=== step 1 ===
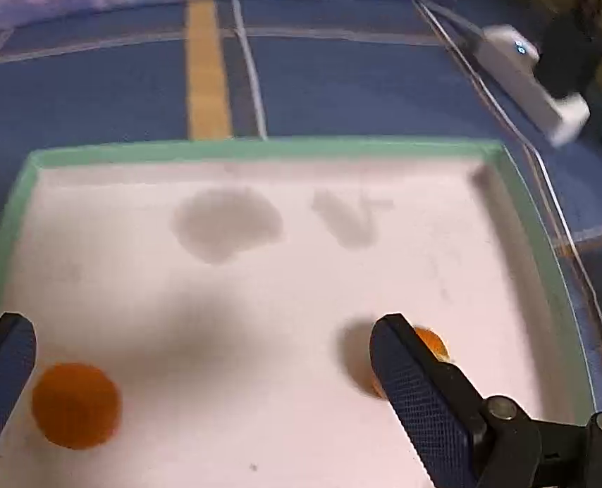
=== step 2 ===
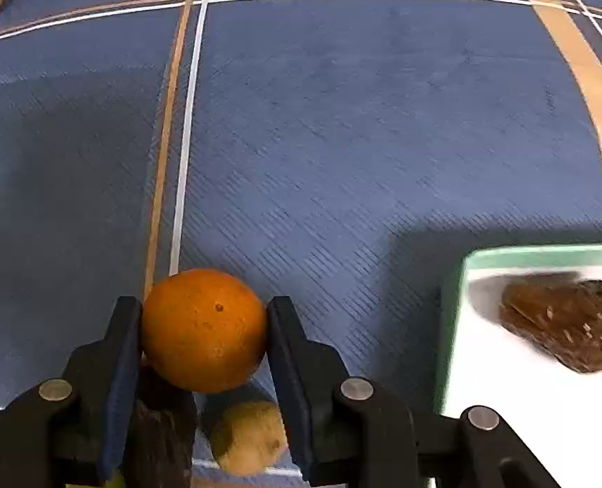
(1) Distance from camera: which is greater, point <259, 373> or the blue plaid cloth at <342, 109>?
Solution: The blue plaid cloth at <342, 109>
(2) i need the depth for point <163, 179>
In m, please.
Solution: ~0.171 m
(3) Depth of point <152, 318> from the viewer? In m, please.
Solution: ~0.108 m
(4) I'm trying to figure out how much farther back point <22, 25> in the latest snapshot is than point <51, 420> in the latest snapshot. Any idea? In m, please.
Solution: ~0.156 m
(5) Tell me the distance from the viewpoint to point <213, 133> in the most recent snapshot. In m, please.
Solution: ~0.177 m
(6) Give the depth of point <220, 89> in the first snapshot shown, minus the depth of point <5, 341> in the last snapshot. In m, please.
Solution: 0.135 m
